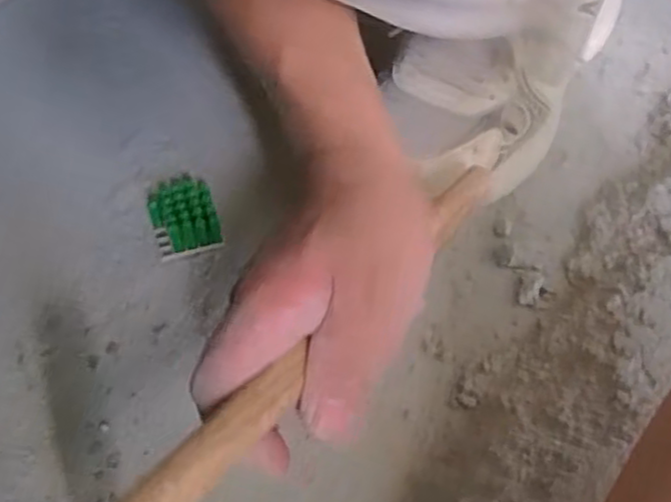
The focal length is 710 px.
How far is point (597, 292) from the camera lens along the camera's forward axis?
401 mm

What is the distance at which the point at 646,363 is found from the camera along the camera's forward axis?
353 mm

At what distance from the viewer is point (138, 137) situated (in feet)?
1.70

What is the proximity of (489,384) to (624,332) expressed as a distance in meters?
0.08

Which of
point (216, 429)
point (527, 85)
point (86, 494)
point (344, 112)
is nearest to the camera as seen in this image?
point (216, 429)

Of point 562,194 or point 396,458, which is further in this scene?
point 562,194

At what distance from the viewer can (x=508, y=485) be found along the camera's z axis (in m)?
0.33

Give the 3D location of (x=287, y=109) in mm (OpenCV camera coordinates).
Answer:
(-21, -62, 317)

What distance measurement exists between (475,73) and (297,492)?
0.27 m

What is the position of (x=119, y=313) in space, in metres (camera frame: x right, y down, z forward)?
(-0.129, 0.038, 0.430)

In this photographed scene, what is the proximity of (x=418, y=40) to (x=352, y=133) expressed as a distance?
16.5 cm

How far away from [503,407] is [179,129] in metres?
0.30

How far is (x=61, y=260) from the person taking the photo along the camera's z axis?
45.6 centimetres

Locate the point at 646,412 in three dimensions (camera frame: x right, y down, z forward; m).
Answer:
(0.148, 0.077, 0.334)

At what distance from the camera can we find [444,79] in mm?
439

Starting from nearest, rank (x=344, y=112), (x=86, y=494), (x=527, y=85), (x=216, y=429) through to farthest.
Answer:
(x=216, y=429), (x=344, y=112), (x=86, y=494), (x=527, y=85)

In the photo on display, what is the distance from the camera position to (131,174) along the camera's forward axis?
49.7 cm

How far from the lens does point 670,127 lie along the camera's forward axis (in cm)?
47.5

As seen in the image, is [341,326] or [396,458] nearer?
[341,326]

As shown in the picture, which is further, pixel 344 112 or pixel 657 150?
pixel 657 150

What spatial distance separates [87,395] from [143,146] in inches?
7.55

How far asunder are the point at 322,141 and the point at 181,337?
6.71 inches

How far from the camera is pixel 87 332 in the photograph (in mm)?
423
